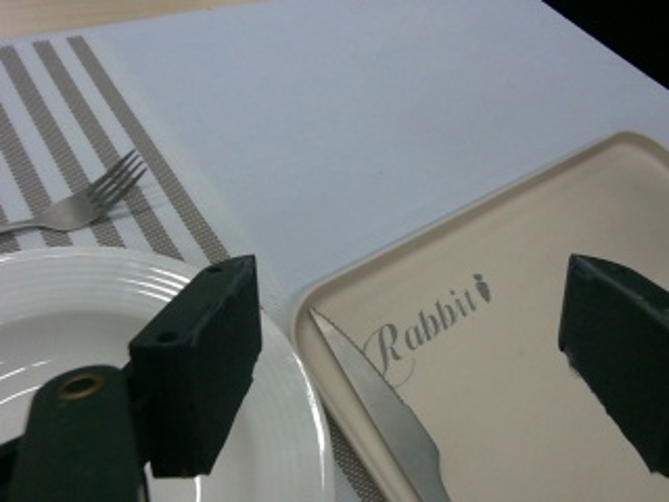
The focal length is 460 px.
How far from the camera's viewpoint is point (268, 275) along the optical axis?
26.8 centimetres

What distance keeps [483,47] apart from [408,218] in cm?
26.5

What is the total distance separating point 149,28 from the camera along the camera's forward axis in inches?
15.25

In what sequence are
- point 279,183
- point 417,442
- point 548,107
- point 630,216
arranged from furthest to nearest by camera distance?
point 548,107, point 630,216, point 279,183, point 417,442

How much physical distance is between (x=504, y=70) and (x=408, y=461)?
38.7cm

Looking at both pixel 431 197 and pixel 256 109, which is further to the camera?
pixel 256 109

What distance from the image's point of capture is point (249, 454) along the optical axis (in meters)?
0.19

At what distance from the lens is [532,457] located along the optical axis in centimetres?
22.2

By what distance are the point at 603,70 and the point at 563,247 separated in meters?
0.29

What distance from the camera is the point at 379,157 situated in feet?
1.11

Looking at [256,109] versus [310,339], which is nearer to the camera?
[310,339]

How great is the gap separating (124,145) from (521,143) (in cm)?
30.5

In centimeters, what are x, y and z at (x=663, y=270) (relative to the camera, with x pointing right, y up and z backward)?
(24.0, -1.5, -30.9)

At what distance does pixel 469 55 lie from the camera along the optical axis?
44.5 cm

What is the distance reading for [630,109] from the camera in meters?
0.43

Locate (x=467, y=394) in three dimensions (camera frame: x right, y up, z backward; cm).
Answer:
(7.1, -7.7, -23.7)

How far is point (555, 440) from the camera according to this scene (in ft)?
0.75

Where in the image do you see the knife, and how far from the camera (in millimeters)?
(381, 417), 223 millimeters
